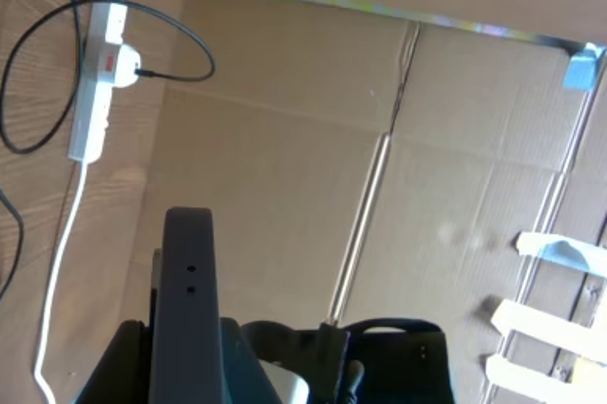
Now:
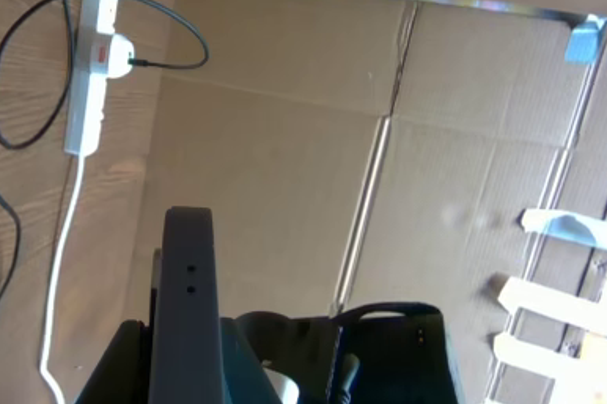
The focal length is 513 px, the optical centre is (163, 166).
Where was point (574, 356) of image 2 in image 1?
[566, 380]
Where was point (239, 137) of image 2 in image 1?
[240, 150]
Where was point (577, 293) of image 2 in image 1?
[570, 317]
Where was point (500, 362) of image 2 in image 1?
[492, 384]
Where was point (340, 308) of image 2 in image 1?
[335, 324]
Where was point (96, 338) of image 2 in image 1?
[90, 345]
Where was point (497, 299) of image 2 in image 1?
[491, 321]
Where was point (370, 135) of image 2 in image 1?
[369, 152]
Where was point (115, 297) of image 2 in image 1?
[112, 304]
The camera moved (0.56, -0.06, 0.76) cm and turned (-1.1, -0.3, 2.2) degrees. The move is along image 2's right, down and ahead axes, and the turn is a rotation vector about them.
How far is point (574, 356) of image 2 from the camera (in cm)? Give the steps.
In image 1: (566, 380)
Lens distortion: too large to triangulate
Estimated depth: about 94.3 cm
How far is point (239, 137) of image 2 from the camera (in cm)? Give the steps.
In image 1: (240, 150)
Lens distortion: small
Corrected for the turn = (240, 150) rotated by (1.1, 0.3, -2.2) degrees = (242, 137)
Parallax in x = 242 - 239 = 3 px, too small to triangulate
Estimated depth: about 101.5 cm
